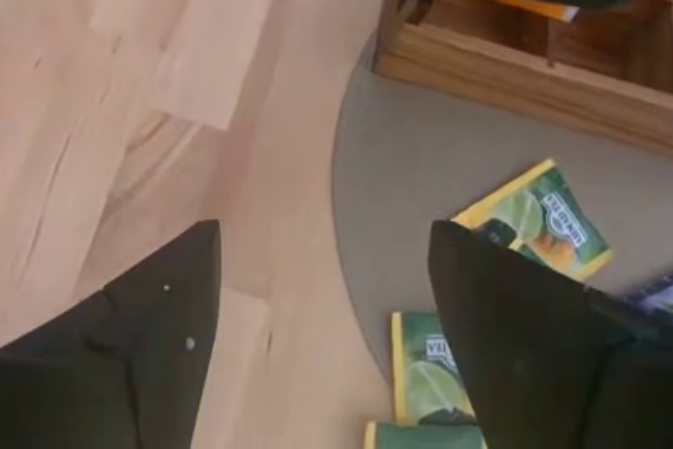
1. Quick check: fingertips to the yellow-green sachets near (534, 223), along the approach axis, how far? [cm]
17.1 cm.
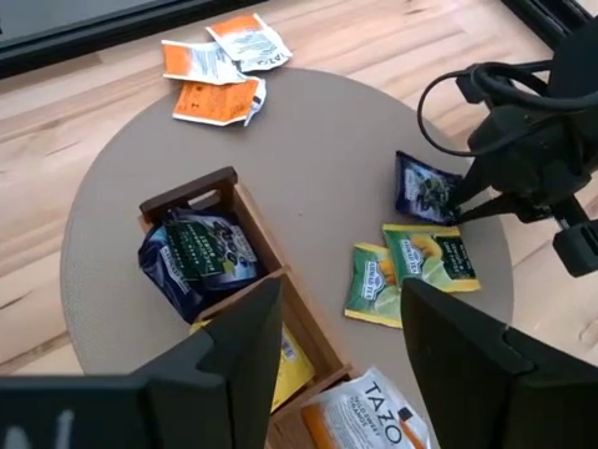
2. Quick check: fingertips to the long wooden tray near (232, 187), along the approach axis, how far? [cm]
19.1 cm.
